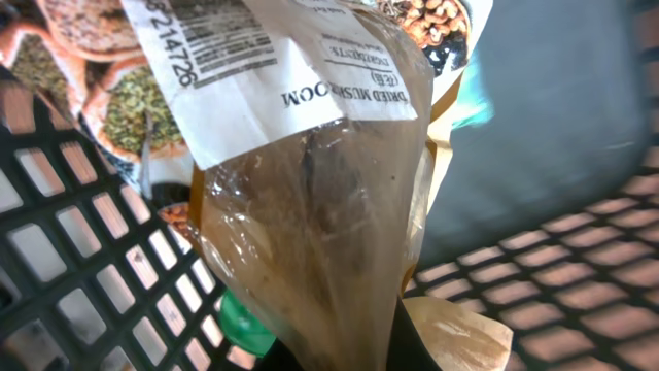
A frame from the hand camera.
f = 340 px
[request] am i right that the point at <568, 242> is further from camera than the point at <449, 208>
[A] Yes [B] No
[reply] [B]
[request] Distance from camera to the point at <501, 254>: does it exceed 600 millimetres?
[A] Yes [B] No
[reply] [B]
[request] Let me know the depth of the point at <81, 265>.
[A] 82 millimetres [B] 166 millimetres
[reply] [B]
[request] The point at <35, 117> nearer to the lens than the point at <543, 327>?
[A] No [B] Yes
[reply] [B]
[request] If I'm looking through this camera, how far away is the point at <204, 316>?
[A] 235 millimetres [B] 120 millimetres
[reply] [A]
[request] Not the pixel distance, the real one: how far is the point at <501, 254> from the point at <81, 265>?
[A] 175 millimetres [B] 434 millimetres [C] 276 millimetres [D] 684 millimetres
[reply] [C]
[request] Measure the straight-line distance from the point at <449, 208> to the point at <543, 327>.
[A] 112 millimetres [B] 52 millimetres
[reply] [A]
